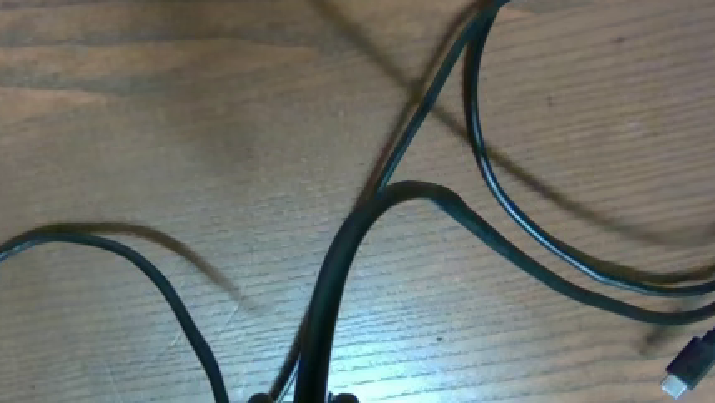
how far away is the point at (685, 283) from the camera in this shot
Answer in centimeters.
~25.7 cm

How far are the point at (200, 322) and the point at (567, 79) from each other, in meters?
~0.187 m

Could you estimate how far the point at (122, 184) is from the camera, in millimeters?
~214 mm

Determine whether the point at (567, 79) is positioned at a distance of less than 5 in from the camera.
nope

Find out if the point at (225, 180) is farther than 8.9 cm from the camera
yep

